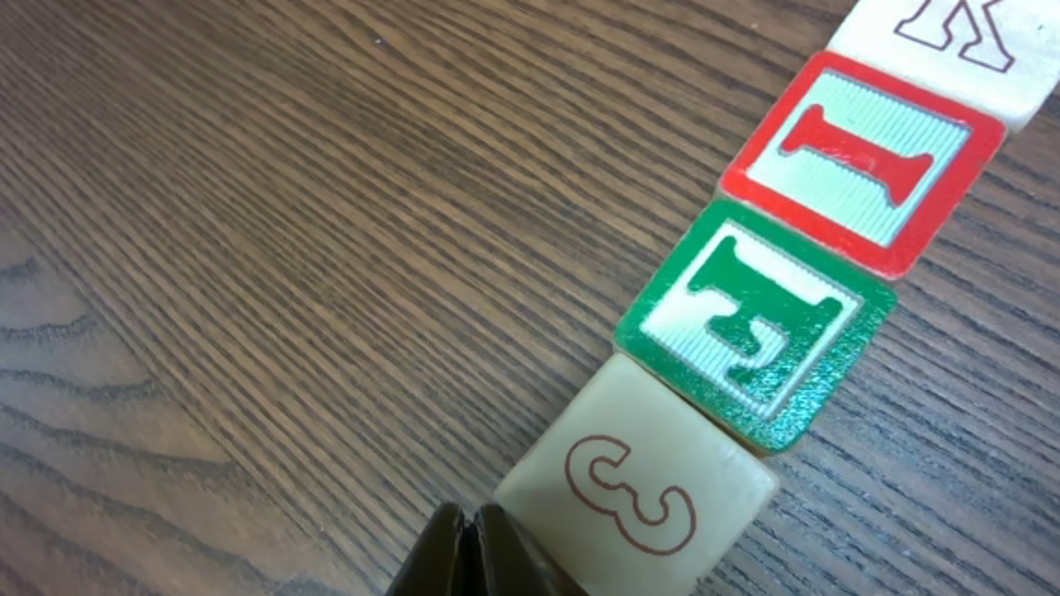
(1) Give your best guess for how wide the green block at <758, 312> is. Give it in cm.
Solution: 2.9 centimeters
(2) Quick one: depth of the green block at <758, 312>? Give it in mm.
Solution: 89 millimeters
